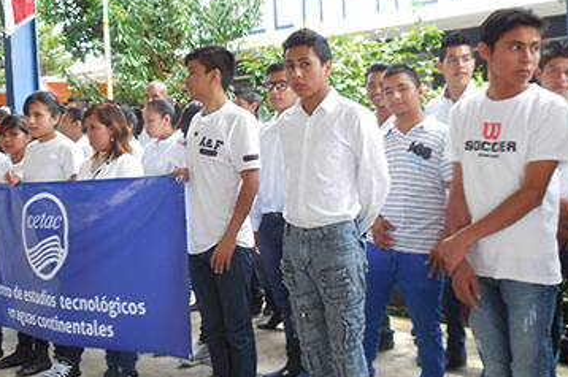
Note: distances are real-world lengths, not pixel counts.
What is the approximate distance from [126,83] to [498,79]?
729 centimetres

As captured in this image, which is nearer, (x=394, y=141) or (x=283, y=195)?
(x=394, y=141)

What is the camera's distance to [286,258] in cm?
300

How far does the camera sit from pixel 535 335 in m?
2.34

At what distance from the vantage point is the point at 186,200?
3.40 m

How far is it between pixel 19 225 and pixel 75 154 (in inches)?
21.3

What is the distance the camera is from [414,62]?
21.7 feet

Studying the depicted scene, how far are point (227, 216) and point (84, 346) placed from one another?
3.80 ft

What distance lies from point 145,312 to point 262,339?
1593 millimetres

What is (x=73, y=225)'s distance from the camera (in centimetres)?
373

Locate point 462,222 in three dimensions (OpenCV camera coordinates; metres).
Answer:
(0.65, 0.12, 2.55)

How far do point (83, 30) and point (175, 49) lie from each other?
13.0 feet

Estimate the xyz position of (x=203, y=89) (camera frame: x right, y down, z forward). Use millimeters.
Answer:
(-382, -473, 3240)

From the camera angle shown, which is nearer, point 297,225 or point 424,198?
point 297,225

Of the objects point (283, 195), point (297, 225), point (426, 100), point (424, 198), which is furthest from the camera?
point (426, 100)

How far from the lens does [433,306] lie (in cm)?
344

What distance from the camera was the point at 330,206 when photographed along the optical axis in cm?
281

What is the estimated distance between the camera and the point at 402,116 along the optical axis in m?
3.53

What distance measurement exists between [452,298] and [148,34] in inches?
249

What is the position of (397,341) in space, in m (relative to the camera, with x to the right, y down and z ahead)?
(0.77, 1.04, 4.76)

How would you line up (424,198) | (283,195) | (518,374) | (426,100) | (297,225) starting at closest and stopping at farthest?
(518,374) → (297,225) → (424,198) → (283,195) → (426,100)

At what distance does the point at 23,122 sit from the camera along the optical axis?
176 inches

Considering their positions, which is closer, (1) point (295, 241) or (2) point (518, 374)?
(2) point (518, 374)
